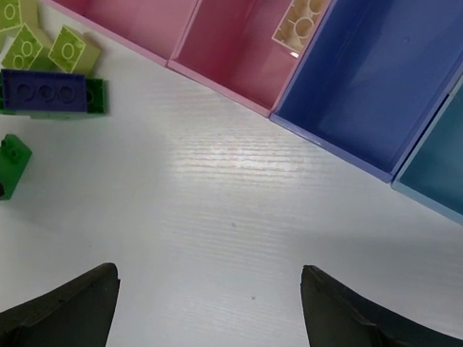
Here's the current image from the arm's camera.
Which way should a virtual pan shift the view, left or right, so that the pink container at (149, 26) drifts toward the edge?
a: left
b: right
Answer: b
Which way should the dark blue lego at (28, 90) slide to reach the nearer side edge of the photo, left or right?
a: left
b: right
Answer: a
